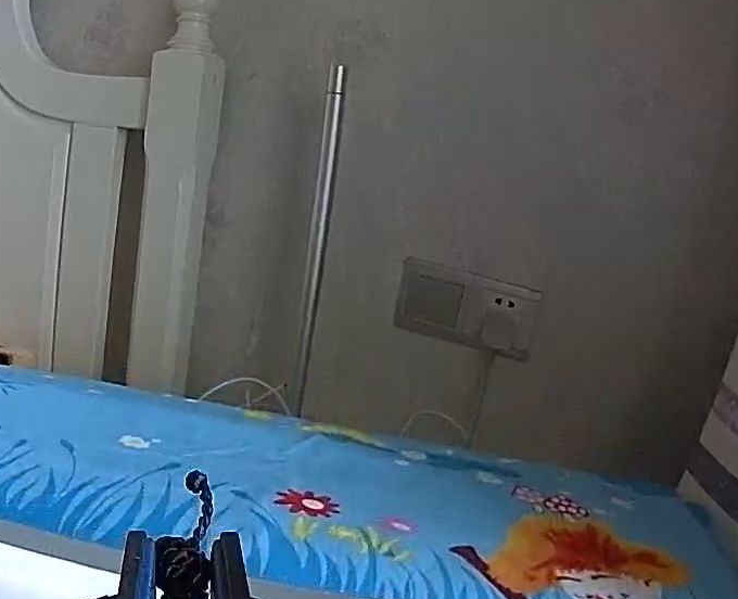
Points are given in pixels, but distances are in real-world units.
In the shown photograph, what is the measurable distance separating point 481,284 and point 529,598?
1.650 ft

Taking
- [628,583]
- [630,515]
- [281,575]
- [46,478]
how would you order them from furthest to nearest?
[630,515], [628,583], [46,478], [281,575]

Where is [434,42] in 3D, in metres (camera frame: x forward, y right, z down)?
(0.785, 0.095, -0.313)

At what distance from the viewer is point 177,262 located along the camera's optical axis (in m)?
0.810

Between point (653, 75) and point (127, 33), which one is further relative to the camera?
point (127, 33)

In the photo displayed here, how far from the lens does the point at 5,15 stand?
0.814 metres

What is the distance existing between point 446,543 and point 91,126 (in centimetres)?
70.5

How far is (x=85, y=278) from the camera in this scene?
2.809ft

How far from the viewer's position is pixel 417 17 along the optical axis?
0.783 metres

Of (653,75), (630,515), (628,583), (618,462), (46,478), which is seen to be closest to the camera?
(46,478)

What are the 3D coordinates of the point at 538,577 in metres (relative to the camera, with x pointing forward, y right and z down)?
(0.376, 0.111, 0.161)

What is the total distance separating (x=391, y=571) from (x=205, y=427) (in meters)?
0.190

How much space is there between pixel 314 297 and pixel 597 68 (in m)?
0.451

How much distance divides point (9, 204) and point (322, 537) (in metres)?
0.743

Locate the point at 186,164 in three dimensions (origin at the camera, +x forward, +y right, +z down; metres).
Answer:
(0.787, -0.216, -0.168)

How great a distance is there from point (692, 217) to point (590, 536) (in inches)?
18.87

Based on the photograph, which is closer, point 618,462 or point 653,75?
point 653,75

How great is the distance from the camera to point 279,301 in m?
0.864

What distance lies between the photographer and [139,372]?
0.843 m

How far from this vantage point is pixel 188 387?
0.900 meters

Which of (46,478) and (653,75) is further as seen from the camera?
(653,75)

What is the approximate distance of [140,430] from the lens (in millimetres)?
446

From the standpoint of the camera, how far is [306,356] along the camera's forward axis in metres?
0.788
